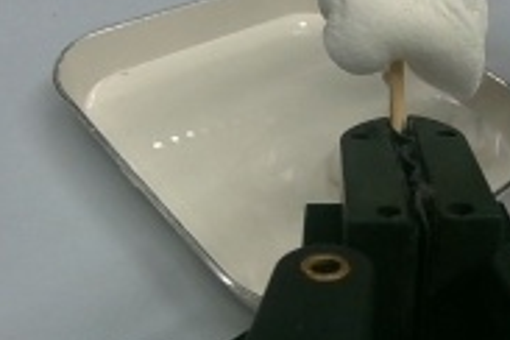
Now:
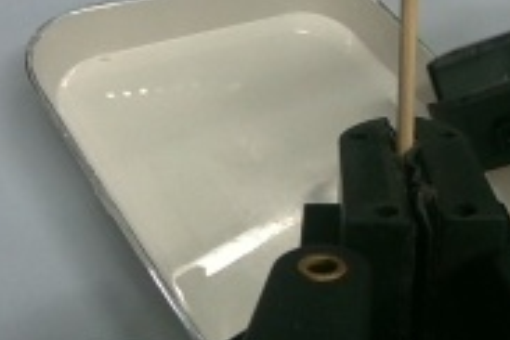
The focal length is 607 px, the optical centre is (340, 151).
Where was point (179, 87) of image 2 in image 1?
[194, 89]
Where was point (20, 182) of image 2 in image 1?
[63, 182]
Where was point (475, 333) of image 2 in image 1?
on the gripper
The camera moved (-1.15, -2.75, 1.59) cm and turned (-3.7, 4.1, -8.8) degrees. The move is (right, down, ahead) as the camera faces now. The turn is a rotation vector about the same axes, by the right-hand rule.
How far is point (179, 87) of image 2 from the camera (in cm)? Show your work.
In image 1: (194, 89)
Lens distortion: small
Without the rotation = (194, 89) rotated by (3.7, -4.1, 8.8) degrees = (160, 22)
Parallax in y = 22 - 87 = -65 px
Pixels from centre = 22 - 151 = -129 px
Depth = (focal length × move down - pixels from centre × move ahead) / parallax = (607 × (-2.75) - (-129) × 1.59) / (-65) = (-1669.25 - (-205.11)) / (-65) = -1464.14 / (-65) = 22.5 cm
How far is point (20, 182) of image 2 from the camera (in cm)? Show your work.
In image 1: (63, 182)
Lens distortion: small
Without the rotation = (63, 182) rotated by (3.7, -4.1, 8.8) degrees = (10, 96)
Parallax in y = 96 - 182 = -86 px
Pixels from centre = 96 - 151 = -55 px
Depth = (focal length × move down - pixels from centre × move ahead) / parallax = (607 × (-2.75) - (-55) × 1.59) / (-86) = (-1669.25 - (-87.45)) / (-86) = -1581.8 / (-86) = 18.4 cm
